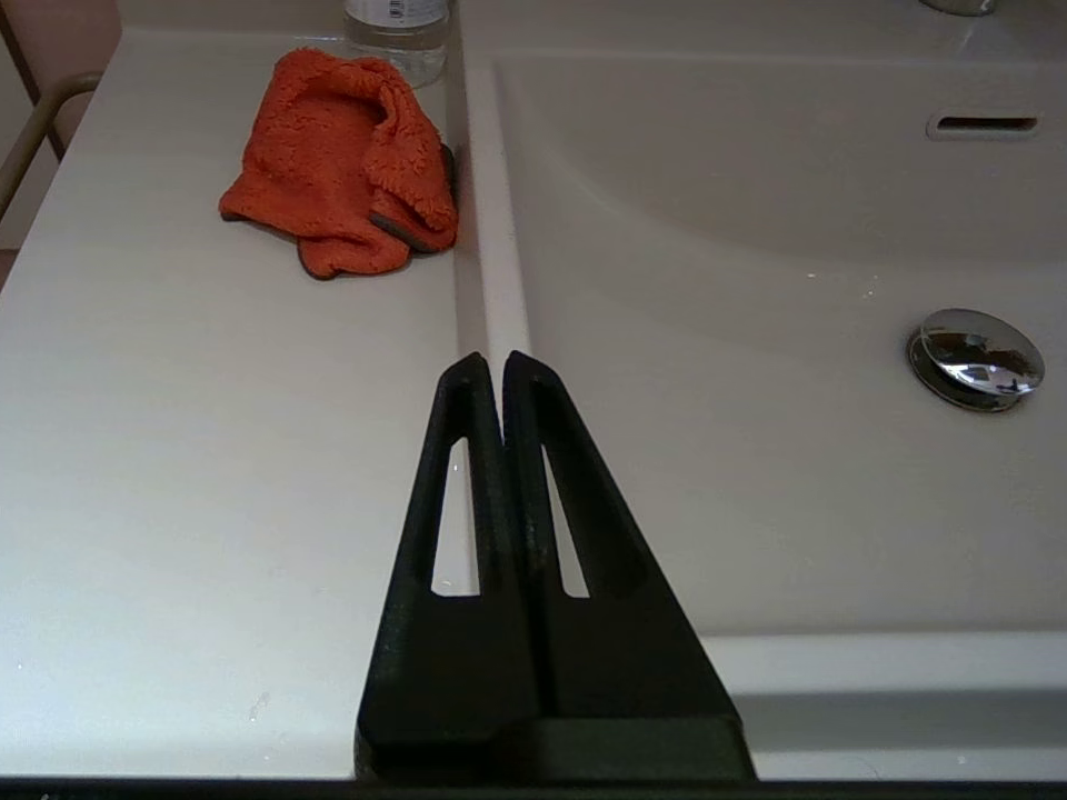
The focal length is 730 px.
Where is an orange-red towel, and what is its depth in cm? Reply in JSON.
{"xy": [345, 181], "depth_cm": 35.9}
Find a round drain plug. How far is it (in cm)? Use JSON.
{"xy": [977, 362], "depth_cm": 40.6}
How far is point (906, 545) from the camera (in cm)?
34.1
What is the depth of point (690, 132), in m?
0.427
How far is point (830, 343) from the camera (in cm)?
42.5
